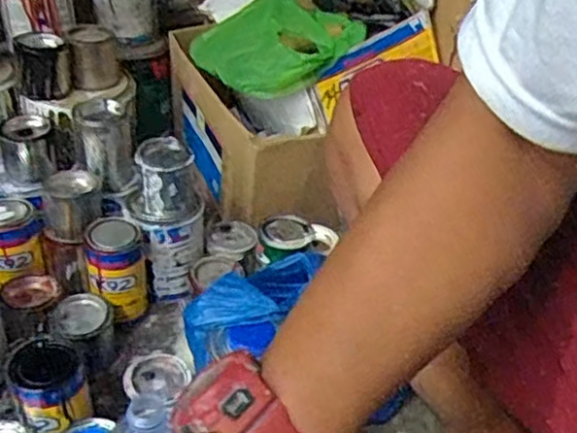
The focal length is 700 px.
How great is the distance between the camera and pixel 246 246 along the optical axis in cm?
99.2

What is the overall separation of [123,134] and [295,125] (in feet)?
0.786

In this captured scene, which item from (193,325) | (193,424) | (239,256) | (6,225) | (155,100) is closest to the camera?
(193,424)

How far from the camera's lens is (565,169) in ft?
1.176

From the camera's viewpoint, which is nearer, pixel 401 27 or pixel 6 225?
pixel 6 225

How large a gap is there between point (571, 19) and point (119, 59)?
0.877m

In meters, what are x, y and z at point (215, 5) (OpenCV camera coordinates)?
(-0.128, -0.368, 1.229)

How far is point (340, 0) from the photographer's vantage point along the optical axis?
105.5 centimetres

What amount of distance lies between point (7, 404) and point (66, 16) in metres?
0.581

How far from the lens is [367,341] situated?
1.115ft

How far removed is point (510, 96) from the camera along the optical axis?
336 millimetres

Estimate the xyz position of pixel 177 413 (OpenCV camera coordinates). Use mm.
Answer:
(-53, 94, 336)

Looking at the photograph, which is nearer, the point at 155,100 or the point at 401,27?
the point at 401,27

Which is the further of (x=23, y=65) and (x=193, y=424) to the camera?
(x=23, y=65)

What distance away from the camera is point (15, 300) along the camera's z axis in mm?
863

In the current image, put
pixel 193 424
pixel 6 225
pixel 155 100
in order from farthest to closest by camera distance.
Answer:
pixel 155 100
pixel 6 225
pixel 193 424

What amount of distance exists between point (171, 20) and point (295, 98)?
42.6cm

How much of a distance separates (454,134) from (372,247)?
0.233 ft

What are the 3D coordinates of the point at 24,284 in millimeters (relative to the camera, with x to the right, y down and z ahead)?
(-329, 86, 886)

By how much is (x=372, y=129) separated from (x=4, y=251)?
1.911ft

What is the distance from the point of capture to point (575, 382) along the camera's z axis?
440 mm

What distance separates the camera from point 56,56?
95.7 cm

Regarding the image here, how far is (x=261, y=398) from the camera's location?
12.81 inches
